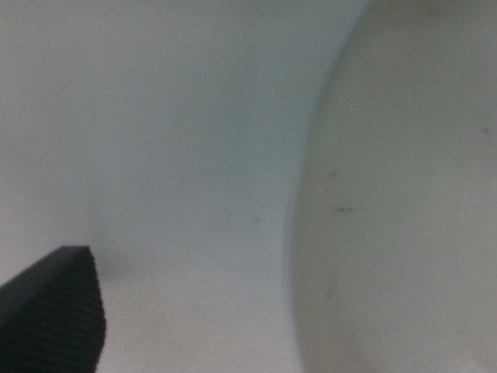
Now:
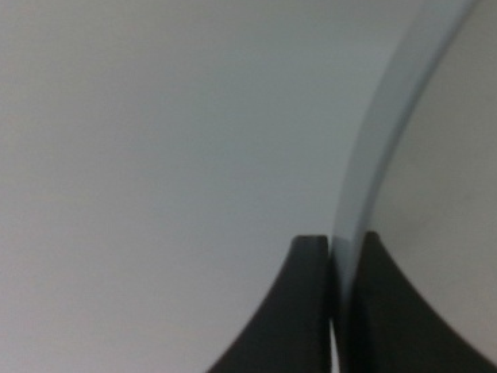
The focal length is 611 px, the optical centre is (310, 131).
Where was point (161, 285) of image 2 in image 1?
out of view
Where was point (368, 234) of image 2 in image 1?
on the gripper
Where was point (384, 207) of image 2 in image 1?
moved
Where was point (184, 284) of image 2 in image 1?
out of view
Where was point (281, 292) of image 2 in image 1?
on the gripper
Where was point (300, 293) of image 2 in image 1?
on the gripper
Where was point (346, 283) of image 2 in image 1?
on the gripper
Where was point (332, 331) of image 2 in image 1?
on the gripper
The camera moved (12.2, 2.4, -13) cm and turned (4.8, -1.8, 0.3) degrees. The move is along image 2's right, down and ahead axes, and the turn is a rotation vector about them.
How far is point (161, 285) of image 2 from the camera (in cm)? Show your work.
Match in image 1: out of view, so can't triangulate
Depth ≈ 26.5 cm
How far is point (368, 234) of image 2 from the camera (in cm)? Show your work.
Match in image 1: it moves with the camera, so can't triangulate
Depth ≈ 11.5 cm
